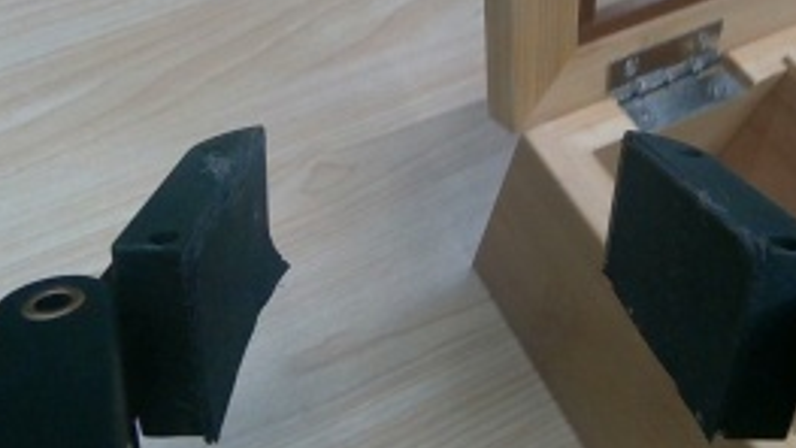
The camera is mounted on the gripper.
> Depth estimate for the hinge at (673, 80), please. Answer in cm.
17.2 centimeters
> In the real world, how wide is the hinge at (673, 80) (cm)?
2.0 centimeters
